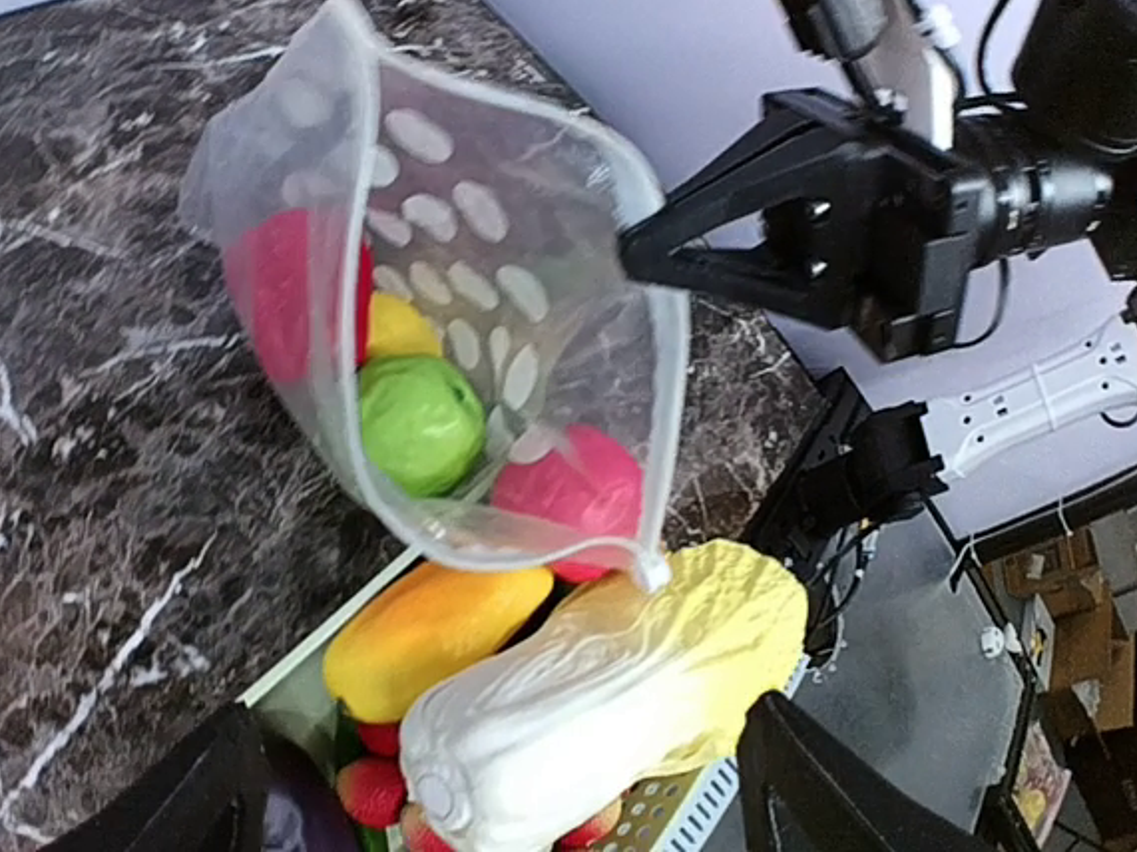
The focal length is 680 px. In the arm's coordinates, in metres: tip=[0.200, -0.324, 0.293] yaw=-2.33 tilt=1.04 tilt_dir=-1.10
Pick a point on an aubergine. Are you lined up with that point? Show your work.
Aubergine: at (303, 821)
Going straight down, the gripper lands at: (241, 727)
Gap right in the picture ~ 0.018 m
Gap up in the picture ~ -0.039 m
Picture right, in the arm's axes = (cos(yaw), sin(yaw)) = (cos(-2.33), sin(-2.33)) = (-0.688, -0.725)
Picture up, in the arm's axes = (-sin(yaw), cos(yaw)) = (0.725, -0.688)
Move = gap right * picture right + gap up * picture up = 0.018 * (-0.688, -0.725) + (-0.039) * (0.725, -0.688) = (-0.041, 0.014) m
Target = tip + move = (0.200, -0.324) + (-0.041, 0.014) = (0.159, -0.310) m
Length of the move = sqrt((-0.041)**2 + 0.014**2) = 0.043 m
Lined up (within 0.02 m)? 0.043 >= 0.02, so no
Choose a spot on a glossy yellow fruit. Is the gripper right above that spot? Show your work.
Glossy yellow fruit: at (441, 618)
Going straight down, the gripper lands at: (241, 727)
Gap right in the picture ~ 0.064 m
Gap up in the picture ~ 0.051 m
Picture right, in the arm's axes = (cos(yaw), sin(yaw)) = (cos(-2.33), sin(-2.33)) = (-0.688, -0.725)
Picture up, in the arm's axes = (-sin(yaw), cos(yaw)) = (0.725, -0.688)
Move = gap right * picture right + gap up * picture up = 0.064 * (-0.688, -0.725) + 0.051 * (0.725, -0.688) = (-0.007, -0.081) m
Target = tip + move = (0.200, -0.324) + (-0.007, -0.081) = (0.193, -0.405) m
Length of the move = sqrt((-0.007)**2 + (-0.081)**2) = 0.081 m
Lined up (within 0.02 m)? 0.081 >= 0.02, so no
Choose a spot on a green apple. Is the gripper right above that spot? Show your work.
Green apple: at (423, 428)
Going straight down, the gripper lands at: (241, 727)
Gap right in the picture ~ 0.055 m
Gap up in the picture ~ 0.141 m
Picture right, in the arm's axes = (cos(yaw), sin(yaw)) = (cos(-2.33), sin(-2.33)) = (-0.688, -0.725)
Picture up, in the arm's axes = (-sin(yaw), cos(yaw)) = (0.725, -0.688)
Move = gap right * picture right + gap up * picture up = 0.055 * (-0.688, -0.725) + 0.141 * (0.725, -0.688) = (0.064, -0.137) m
Target = tip + move = (0.200, -0.324) + (0.064, -0.137) = (0.264, -0.461) m
Length of the move = sqrt(0.064**2 + (-0.137)**2) = 0.151 m
Lined up (within 0.02 m)? 0.151 >= 0.02, so no
